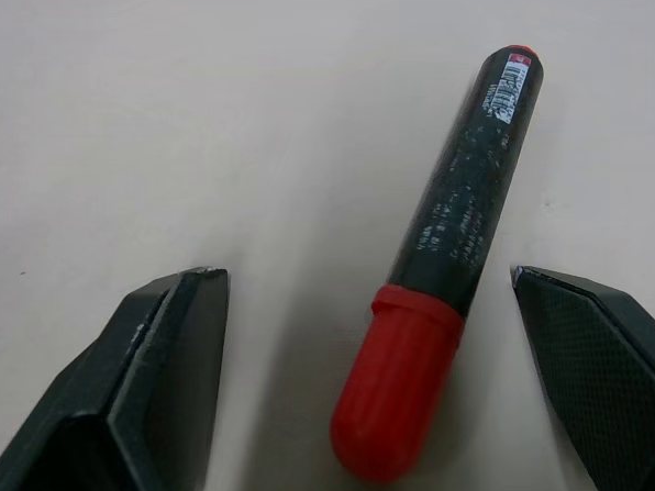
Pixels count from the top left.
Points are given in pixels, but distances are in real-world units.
Q1. Checking: how far is the spot at pixel <291, 400> from the spot at pixel <118, 286>?
A1. About 4.9cm, straight-line.

Q2. At which pixel can you see the dark-barrelled red-capped marker, and how far away, in cm?
A2. <450, 260>, 8.8cm

Q3. Estimate how far from the lens the spot at pixel <322, 319> is.
A3. About 9.8cm from the camera.

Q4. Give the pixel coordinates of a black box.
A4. I can't answer that: there isn't a black box in the photo.

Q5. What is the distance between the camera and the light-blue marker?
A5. The camera can't see the light-blue marker from here.

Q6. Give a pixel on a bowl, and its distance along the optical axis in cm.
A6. I can't see the bowl here.

